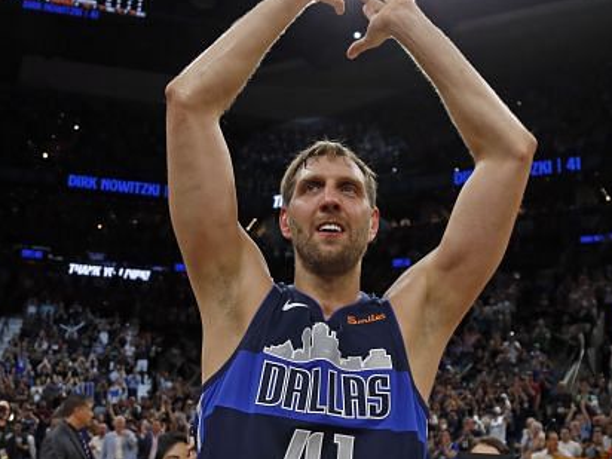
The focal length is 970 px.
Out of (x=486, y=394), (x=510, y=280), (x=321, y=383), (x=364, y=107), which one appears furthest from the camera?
(x=364, y=107)

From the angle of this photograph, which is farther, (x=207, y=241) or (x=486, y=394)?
(x=486, y=394)

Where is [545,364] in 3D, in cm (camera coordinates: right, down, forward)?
(502, 283, 2033)

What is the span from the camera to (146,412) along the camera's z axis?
18.7 m

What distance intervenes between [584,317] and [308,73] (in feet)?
45.9

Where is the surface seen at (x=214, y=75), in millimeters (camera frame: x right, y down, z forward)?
(-208, -352, 2220)

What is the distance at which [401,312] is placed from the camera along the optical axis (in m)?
2.27

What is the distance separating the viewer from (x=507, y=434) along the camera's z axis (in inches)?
622

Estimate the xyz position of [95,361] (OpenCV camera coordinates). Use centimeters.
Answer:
(-519, 326, 2414)

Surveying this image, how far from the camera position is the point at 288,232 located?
94.2 inches

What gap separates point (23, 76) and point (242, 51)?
105ft

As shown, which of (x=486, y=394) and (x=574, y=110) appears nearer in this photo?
(x=486, y=394)

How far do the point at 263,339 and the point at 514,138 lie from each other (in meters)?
0.77

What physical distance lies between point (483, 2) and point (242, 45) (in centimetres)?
2429

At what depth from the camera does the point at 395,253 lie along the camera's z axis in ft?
95.0

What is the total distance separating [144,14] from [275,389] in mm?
26533

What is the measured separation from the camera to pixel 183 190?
215cm

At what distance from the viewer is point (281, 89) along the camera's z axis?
32.6 metres

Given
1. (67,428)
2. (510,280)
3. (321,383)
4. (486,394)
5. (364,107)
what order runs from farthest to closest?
(364,107) → (510,280) → (486,394) → (67,428) → (321,383)

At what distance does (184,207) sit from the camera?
2140 mm

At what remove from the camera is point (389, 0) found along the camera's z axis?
2.48 m

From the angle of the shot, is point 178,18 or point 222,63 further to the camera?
point 178,18

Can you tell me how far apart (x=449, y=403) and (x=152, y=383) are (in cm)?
1050
